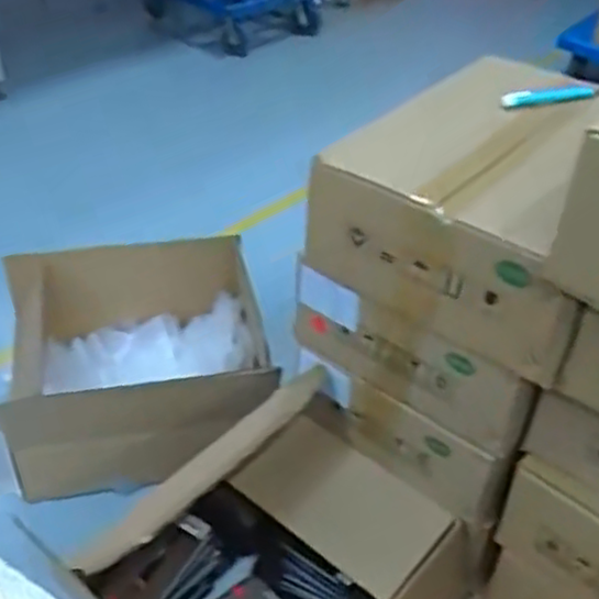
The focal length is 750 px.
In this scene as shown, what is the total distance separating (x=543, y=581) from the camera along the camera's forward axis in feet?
2.993

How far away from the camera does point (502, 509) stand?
0.924 metres

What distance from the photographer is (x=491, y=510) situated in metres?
0.933

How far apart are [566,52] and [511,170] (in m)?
1.882

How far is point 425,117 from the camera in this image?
2.857 feet

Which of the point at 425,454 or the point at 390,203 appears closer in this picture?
the point at 390,203

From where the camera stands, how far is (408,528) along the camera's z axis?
1060 millimetres

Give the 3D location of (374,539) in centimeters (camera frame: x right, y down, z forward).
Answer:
(10.5, 33.8, 105.8)

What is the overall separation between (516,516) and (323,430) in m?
0.277

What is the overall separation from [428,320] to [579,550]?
1.042 feet

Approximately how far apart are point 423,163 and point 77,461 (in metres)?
0.739

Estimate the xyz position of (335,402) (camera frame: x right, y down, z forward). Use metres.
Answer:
(0.048, 0.138, 1.003)

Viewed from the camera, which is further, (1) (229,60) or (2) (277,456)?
(1) (229,60)

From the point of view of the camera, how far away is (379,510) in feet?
3.485

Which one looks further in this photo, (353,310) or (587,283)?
(353,310)

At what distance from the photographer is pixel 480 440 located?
2.780 ft

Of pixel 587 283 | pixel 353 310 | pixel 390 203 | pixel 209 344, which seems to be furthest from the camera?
pixel 209 344

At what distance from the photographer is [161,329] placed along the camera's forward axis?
1316 mm

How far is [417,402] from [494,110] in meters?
0.357

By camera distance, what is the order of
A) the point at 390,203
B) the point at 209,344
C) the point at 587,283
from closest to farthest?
1. the point at 587,283
2. the point at 390,203
3. the point at 209,344

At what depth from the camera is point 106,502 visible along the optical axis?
1.257m

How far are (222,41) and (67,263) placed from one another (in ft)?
5.478

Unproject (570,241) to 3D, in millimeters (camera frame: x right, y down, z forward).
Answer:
(228, -49, 639)
